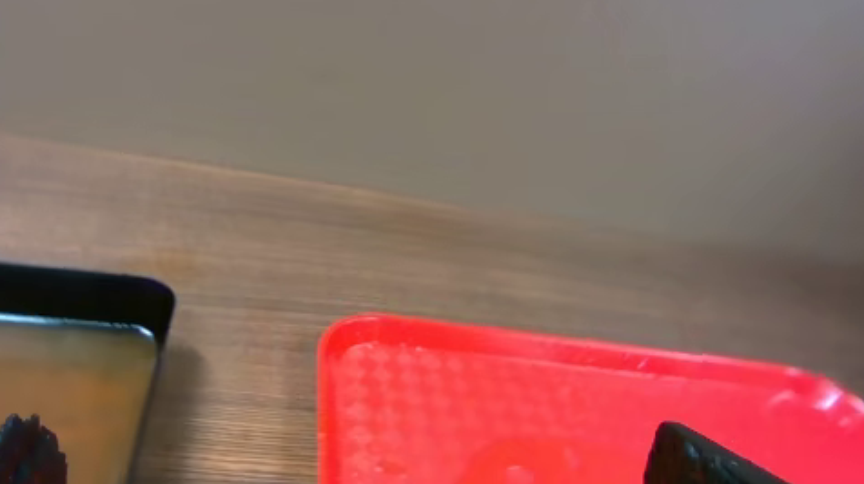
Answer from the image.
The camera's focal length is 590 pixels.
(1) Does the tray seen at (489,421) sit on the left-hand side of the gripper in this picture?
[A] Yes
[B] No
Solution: [B] No
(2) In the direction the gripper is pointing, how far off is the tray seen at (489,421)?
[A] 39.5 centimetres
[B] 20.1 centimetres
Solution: [B] 20.1 centimetres
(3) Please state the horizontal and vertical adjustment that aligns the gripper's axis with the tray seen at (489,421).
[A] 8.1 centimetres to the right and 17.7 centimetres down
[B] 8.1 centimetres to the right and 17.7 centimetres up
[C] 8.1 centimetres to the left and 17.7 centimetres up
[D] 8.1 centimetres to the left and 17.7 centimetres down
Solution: [A] 8.1 centimetres to the right and 17.7 centimetres down
